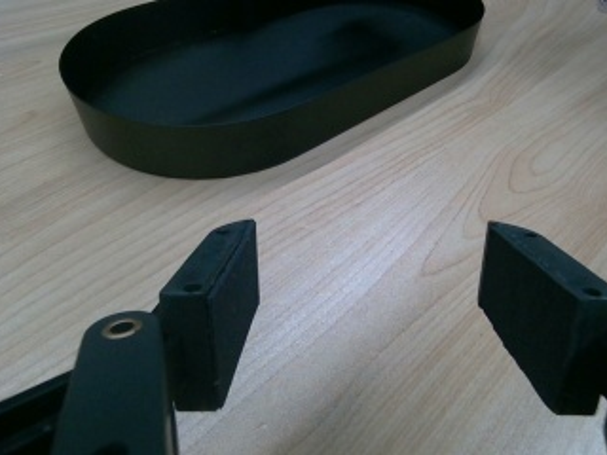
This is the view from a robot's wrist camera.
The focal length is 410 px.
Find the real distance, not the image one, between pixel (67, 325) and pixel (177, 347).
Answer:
Just about 10.3 centimetres.
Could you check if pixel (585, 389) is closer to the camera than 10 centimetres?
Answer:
Yes.
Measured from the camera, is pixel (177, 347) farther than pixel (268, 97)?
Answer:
No.
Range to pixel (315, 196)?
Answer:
19.7 centimetres or so.
